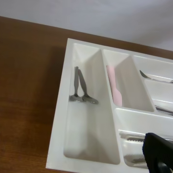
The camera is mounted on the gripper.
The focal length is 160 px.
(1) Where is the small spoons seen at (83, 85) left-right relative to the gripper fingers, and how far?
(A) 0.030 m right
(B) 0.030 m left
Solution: A
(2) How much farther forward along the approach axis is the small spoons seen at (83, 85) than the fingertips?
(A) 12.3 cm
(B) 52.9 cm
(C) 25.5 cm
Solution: C
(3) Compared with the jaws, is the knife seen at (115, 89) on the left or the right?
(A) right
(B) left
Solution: A
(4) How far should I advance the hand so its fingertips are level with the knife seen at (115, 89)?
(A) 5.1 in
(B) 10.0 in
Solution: B
